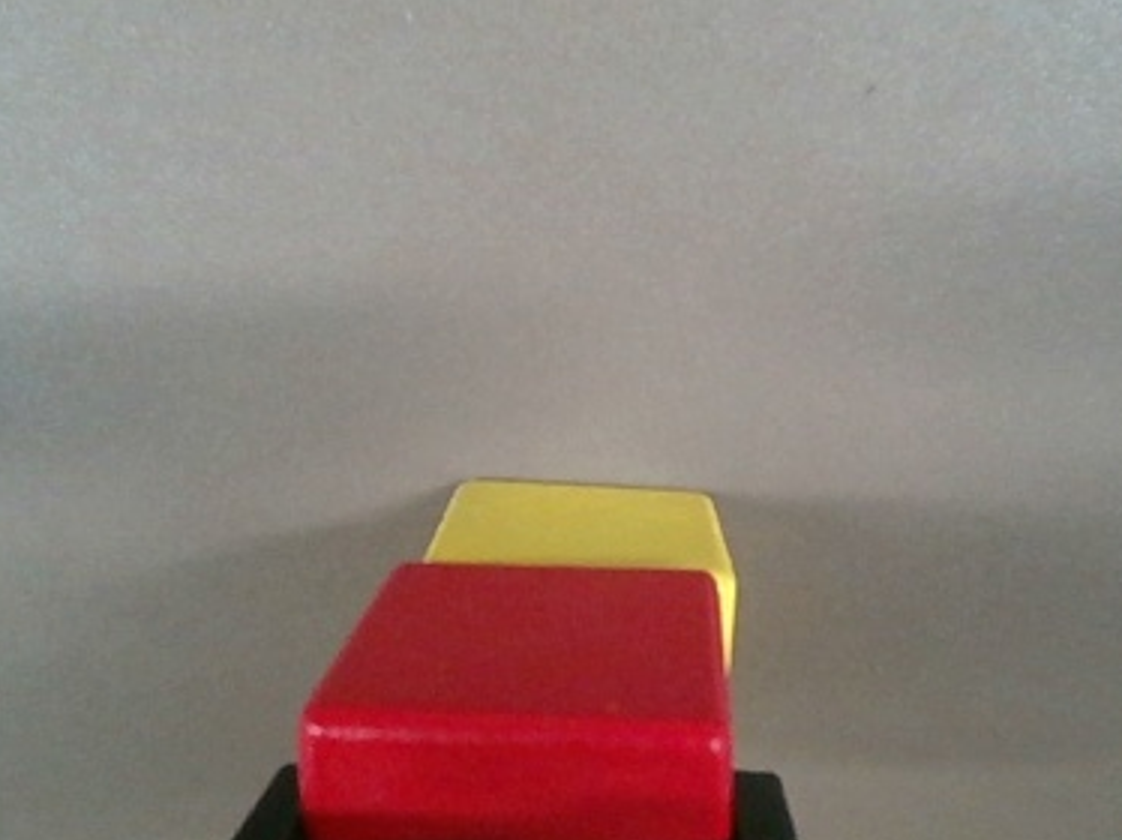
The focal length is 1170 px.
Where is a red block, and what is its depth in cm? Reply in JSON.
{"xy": [514, 757], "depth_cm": 13.4}
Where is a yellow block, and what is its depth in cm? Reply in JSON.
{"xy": [502, 523], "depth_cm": 21.0}
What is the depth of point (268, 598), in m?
0.24
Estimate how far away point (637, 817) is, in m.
0.14
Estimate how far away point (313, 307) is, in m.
0.23
